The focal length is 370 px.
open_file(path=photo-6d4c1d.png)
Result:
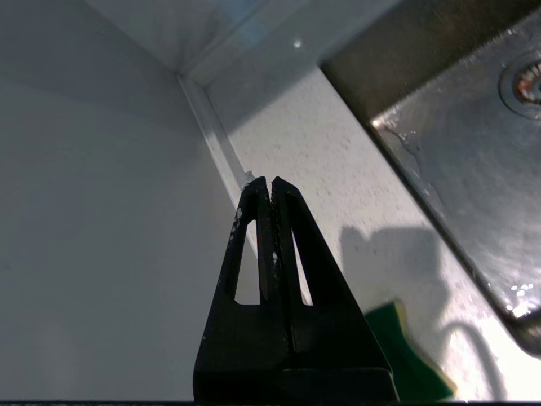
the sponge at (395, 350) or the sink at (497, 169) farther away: the sink
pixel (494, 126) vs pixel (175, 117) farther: pixel (494, 126)
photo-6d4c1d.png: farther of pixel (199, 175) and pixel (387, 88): pixel (387, 88)
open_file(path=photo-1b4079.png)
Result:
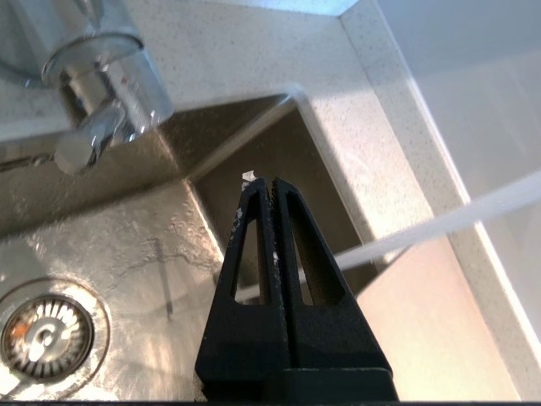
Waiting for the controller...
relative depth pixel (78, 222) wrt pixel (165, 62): 10.2 centimetres
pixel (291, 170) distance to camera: 46.3 centimetres
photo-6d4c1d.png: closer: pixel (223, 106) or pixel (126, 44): pixel (126, 44)
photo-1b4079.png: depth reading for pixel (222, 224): 54.8 centimetres
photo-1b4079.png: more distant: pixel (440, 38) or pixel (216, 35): pixel (440, 38)
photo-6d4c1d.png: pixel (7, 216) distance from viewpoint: 20.6 centimetres
